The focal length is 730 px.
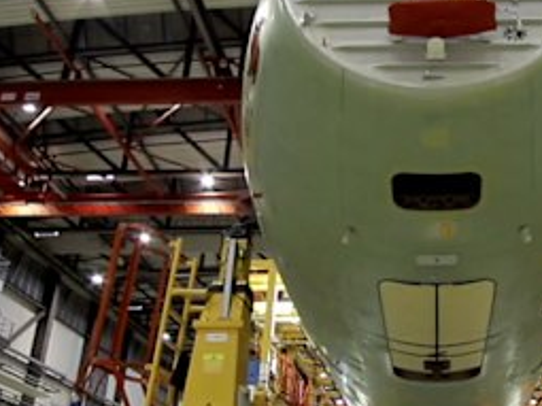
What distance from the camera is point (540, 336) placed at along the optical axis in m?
3.53

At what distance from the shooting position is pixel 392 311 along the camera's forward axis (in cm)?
313

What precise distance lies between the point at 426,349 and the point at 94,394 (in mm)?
32816

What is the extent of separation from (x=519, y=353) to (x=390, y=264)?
1347 mm

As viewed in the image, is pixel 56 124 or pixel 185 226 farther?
pixel 185 226

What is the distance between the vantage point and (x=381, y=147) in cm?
235

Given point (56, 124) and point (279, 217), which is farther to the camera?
point (56, 124)

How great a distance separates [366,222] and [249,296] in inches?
119

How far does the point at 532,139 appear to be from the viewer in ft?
7.48

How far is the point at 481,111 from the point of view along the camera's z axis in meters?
2.20

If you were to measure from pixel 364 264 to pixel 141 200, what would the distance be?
19153 millimetres

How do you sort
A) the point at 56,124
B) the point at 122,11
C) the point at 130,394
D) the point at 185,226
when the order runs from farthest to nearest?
1. the point at 130,394
2. the point at 185,226
3. the point at 56,124
4. the point at 122,11

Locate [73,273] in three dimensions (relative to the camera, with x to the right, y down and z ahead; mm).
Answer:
(-8094, 3051, 33203)

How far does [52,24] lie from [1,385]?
1566 centimetres

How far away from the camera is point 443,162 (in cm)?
233

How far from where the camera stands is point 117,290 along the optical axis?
3578cm

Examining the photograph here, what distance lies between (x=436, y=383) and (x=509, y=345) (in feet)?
2.06

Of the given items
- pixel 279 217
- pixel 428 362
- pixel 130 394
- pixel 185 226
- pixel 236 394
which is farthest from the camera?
pixel 130 394

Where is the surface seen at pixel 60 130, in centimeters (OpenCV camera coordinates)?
(-583, -203, 2281)

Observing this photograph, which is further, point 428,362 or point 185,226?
point 185,226

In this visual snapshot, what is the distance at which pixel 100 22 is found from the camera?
19.1m

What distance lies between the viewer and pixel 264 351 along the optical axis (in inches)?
336

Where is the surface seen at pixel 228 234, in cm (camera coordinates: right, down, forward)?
(-29, 25, 573)
